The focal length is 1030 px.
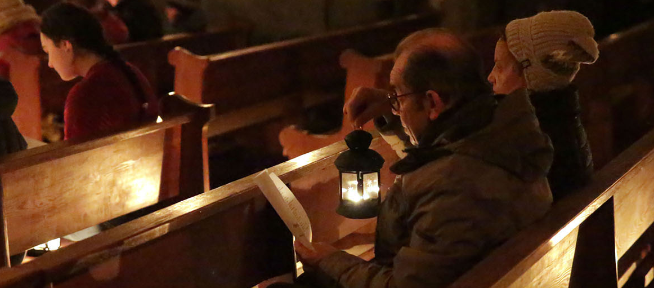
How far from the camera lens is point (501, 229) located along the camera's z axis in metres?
2.44

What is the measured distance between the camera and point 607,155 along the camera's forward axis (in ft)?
16.4

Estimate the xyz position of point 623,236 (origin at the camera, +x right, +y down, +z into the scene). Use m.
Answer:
(0.99, 0.31, 3.46)

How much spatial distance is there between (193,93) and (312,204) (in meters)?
2.37

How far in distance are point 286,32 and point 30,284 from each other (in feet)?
20.8

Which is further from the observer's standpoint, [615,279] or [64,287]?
[615,279]

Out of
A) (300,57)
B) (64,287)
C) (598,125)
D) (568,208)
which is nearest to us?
(64,287)

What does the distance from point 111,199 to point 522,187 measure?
1963 millimetres

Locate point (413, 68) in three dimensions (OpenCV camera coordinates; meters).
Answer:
(0.20, -0.18, 2.44)

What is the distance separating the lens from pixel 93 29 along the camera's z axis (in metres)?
3.76

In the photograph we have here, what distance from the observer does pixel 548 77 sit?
302 centimetres

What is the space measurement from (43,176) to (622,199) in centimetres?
195

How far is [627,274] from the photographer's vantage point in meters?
3.77

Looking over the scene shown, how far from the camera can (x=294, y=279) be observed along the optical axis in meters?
2.95

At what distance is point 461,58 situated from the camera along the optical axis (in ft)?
7.99

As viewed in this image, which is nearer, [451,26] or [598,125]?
[598,125]

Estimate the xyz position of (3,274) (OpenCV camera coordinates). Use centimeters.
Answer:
(-66, 26, 206)

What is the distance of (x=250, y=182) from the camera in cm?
296

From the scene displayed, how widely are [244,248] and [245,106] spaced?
3200mm

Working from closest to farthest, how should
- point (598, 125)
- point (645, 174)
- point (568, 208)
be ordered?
point (568, 208) → point (645, 174) → point (598, 125)

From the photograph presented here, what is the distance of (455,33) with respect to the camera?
105 inches

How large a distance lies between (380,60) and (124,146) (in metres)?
1.90

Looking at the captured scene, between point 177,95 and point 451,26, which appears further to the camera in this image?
point 451,26
